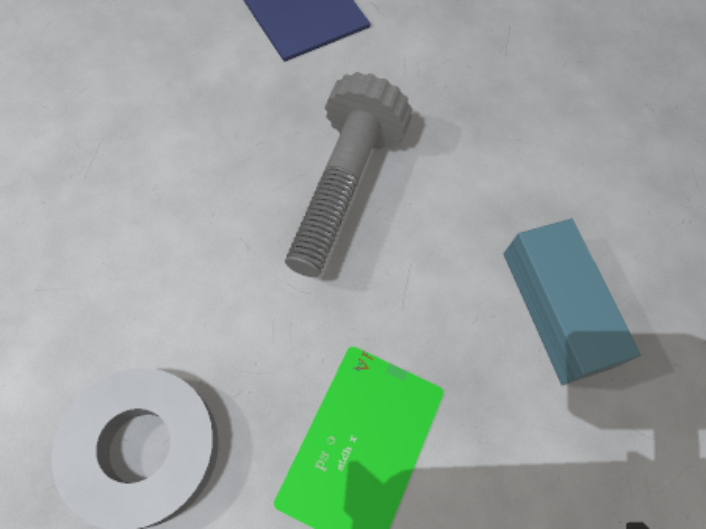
- Depth to the bolt at pixel column 365, row 121, please.
A: 326 millimetres B: 160 millimetres C: 662 millimetres D: 1345 millimetres
- A
- nearer the camera? the point at column 581, row 465 or the tile at pixel column 302, row 13
A: the tile at pixel column 302, row 13 B: the point at column 581, row 465
- B
- Is the point at column 35, row 99 set back farther from the camera than the block at pixel column 569, row 302?
A: No B: Yes
- B
- distance from camera to the card at pixel column 360, row 449?
A: 155 millimetres B: 291 millimetres
- B
- How far are the bolt at pixel column 365, row 121 and the card at pixel column 360, row 449 from each other?
A: 172 millimetres B: 92 millimetres
- A
- How far does the tile at pixel column 302, row 13 sit from the block at pixel column 569, row 302?
A: 120 millimetres B: 250 millimetres
- B
- depth from camera for the point at column 601, row 498
A: 436 millimetres B: 290 millimetres C: 193 millimetres D: 654 millimetres
- B
- How far back from the lens is the point at column 423, row 515?
A: 78 millimetres B: 41 millimetres C: 149 millimetres D: 283 millimetres
- D
